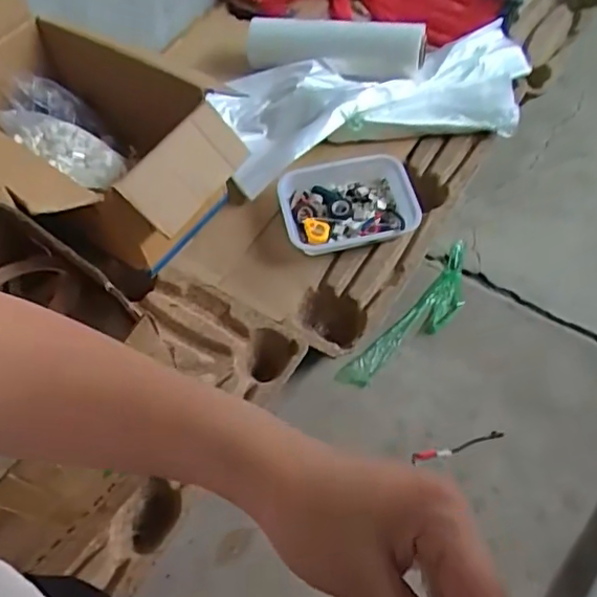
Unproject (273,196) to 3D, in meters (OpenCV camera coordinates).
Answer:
(-0.064, -0.264, 1.513)

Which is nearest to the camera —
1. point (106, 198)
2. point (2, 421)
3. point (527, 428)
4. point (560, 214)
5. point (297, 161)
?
point (2, 421)

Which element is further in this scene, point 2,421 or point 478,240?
point 478,240

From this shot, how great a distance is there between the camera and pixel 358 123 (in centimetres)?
155.2

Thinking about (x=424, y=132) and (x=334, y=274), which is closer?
(x=334, y=274)

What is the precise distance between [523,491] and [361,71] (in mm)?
1161

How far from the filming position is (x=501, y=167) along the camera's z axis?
1696 millimetres

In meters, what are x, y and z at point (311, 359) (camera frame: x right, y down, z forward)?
(0.033, 0.155, 1.477)

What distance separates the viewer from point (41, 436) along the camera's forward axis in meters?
0.320

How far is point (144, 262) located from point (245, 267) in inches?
9.76

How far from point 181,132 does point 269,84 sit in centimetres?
52.6

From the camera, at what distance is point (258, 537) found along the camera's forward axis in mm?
1247

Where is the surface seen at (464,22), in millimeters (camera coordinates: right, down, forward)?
(528, -878, 1864)

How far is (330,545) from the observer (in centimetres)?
24.9

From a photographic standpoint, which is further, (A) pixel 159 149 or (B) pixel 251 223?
(B) pixel 251 223

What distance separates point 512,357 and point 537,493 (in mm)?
322

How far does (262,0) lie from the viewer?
190.1 cm

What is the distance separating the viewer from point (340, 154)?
5.107ft

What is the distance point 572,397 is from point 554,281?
1.115ft

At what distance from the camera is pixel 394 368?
1446mm

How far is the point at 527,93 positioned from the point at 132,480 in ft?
5.110

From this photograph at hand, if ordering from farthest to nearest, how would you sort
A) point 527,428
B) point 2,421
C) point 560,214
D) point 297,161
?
point 560,214 → point 297,161 → point 527,428 → point 2,421

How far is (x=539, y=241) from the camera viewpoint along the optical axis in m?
1.632
